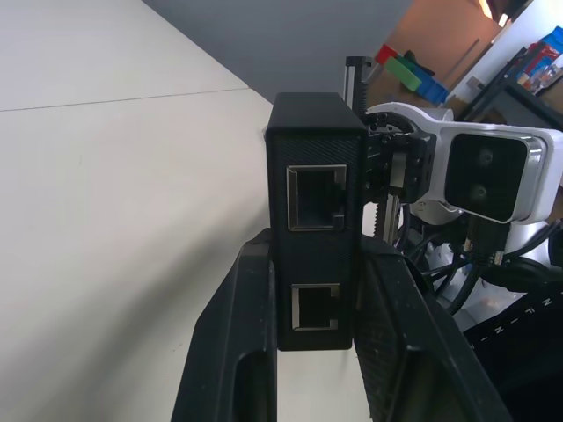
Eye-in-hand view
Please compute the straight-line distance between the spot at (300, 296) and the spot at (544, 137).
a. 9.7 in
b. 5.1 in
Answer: b.
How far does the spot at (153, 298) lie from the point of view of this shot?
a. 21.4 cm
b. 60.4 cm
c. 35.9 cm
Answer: a.
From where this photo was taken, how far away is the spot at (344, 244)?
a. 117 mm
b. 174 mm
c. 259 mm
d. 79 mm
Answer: d.
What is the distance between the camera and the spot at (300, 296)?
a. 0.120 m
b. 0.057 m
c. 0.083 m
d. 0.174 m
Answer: c.
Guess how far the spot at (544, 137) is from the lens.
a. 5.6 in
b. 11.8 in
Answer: a.
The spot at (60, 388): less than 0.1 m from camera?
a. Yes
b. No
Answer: b.
